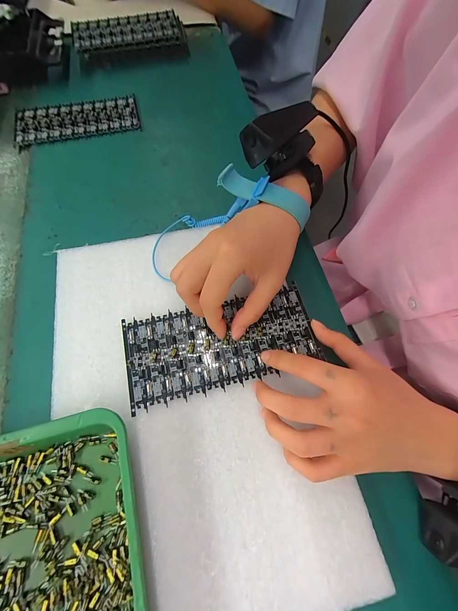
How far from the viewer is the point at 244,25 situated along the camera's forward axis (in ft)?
1.729

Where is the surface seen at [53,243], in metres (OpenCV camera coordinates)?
(-0.189, -0.067, 0.285)

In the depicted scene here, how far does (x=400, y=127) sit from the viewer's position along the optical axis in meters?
0.194

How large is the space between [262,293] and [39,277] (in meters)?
0.229

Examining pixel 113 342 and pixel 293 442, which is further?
pixel 113 342

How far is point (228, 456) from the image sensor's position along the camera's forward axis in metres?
0.199

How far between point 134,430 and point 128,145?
34.8 centimetres

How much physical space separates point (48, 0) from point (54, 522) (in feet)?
2.726

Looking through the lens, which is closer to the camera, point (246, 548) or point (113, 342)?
point (246, 548)

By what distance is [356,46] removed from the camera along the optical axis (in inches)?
9.51

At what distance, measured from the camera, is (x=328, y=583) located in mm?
170

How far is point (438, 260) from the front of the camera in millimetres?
186

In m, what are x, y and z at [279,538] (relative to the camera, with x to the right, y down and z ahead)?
(0.035, 0.159, 0.180)

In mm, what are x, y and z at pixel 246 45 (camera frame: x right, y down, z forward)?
(38, -570, 580)

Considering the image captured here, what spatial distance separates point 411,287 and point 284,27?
640mm

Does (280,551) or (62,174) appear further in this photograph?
(62,174)

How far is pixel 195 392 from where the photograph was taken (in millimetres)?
216

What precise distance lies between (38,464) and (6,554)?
0.172 feet

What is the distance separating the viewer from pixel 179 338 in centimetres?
23.3

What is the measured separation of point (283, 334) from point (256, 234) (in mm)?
92

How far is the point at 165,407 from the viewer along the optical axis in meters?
0.211
